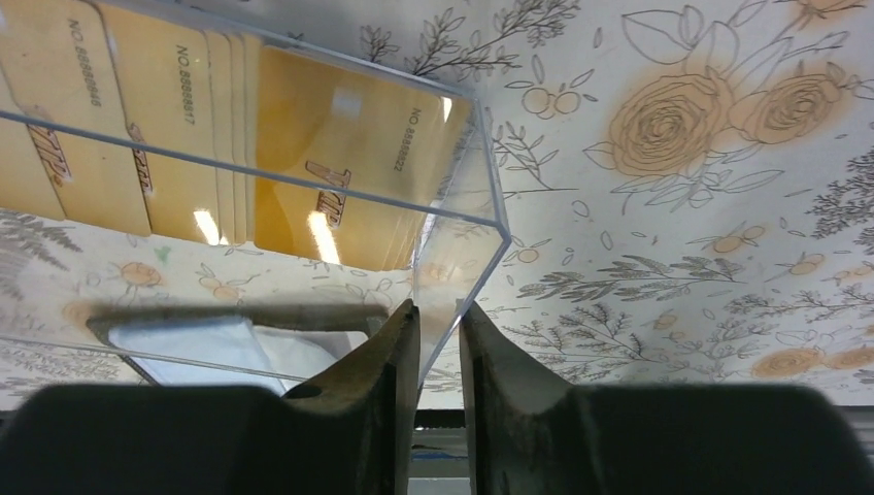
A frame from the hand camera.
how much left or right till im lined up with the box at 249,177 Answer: left by 6.7 cm
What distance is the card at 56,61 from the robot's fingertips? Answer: 13.7 cm
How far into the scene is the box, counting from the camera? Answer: 15.6 cm
